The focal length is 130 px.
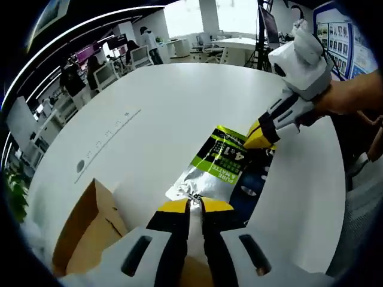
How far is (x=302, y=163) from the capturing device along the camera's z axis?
167mm

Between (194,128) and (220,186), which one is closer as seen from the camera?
(220,186)

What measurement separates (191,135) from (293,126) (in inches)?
7.11

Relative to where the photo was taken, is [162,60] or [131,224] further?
[162,60]

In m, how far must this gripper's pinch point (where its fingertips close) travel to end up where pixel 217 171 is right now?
0.073

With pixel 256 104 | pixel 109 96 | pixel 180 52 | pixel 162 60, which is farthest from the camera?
pixel 180 52

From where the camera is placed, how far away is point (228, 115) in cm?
26.8

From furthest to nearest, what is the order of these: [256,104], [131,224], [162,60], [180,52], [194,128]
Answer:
[180,52]
[162,60]
[256,104]
[194,128]
[131,224]

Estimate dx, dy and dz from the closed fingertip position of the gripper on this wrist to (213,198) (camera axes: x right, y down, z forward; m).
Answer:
(0.027, 0.027, 0.039)

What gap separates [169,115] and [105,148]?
0.610 feet

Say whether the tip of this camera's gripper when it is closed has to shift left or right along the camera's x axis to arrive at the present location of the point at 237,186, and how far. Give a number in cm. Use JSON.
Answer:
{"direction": "right", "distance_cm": 6.2}

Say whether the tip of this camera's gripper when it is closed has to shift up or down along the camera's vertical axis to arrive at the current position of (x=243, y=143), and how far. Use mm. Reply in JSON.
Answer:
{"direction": "up", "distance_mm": 49}

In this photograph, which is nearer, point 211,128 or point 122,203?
point 122,203

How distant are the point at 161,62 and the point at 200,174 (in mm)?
3652

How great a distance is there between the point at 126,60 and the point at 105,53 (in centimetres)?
125.7

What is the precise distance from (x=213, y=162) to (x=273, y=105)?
139 millimetres

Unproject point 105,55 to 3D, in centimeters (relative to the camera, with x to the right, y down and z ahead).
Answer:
(-260.0, -248.2, 224.7)

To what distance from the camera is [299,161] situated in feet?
0.560

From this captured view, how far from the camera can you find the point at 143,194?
0.588 ft

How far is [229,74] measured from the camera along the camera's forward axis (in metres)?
0.422

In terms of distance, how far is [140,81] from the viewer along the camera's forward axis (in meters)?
0.525

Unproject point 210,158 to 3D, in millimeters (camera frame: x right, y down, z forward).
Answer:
(24, 25, 205)

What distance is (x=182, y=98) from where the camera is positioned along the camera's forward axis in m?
0.343

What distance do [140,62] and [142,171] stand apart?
9.481ft

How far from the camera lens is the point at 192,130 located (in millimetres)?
255

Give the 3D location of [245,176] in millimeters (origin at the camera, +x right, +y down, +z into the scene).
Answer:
(74, 50, 176)

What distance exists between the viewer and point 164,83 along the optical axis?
44.8 cm
